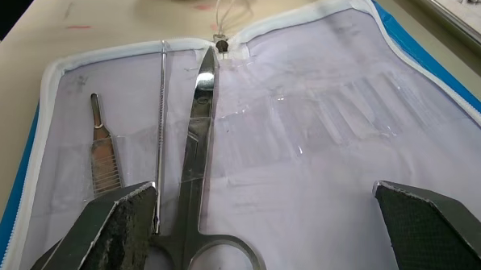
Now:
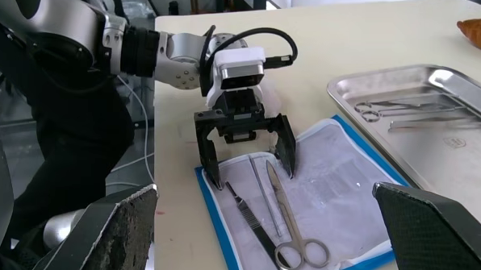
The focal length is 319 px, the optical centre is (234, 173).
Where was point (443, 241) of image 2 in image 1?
on the gripper
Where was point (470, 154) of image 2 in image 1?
out of view
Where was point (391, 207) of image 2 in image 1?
on the gripper
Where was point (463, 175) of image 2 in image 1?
out of view
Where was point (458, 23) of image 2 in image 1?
out of view
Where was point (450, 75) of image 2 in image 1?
out of view
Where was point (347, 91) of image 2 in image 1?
out of view
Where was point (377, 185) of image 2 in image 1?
on the gripper
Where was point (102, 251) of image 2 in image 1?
on the gripper
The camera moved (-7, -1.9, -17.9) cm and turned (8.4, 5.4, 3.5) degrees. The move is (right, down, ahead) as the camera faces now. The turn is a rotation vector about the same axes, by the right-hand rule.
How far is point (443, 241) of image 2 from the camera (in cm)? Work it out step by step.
Match in image 1: it moves with the camera, so can't triangulate
Depth by eye: about 6.9 cm
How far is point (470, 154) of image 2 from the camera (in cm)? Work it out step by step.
Match in image 1: out of view, so can't triangulate
Depth by eye: about 35.1 cm
